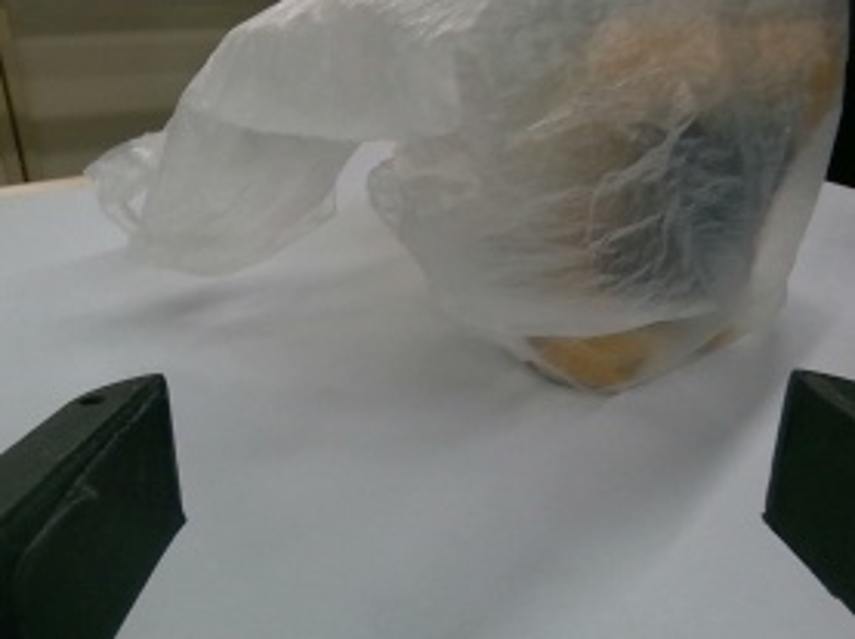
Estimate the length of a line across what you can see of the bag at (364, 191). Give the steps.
Real size ≈ 30.0 cm
Edges: (100, 191), (816, 191)
Apparent size = 816 − 100 = 716 px
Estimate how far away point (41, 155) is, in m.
1.451
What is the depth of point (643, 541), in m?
0.217
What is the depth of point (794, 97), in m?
0.233
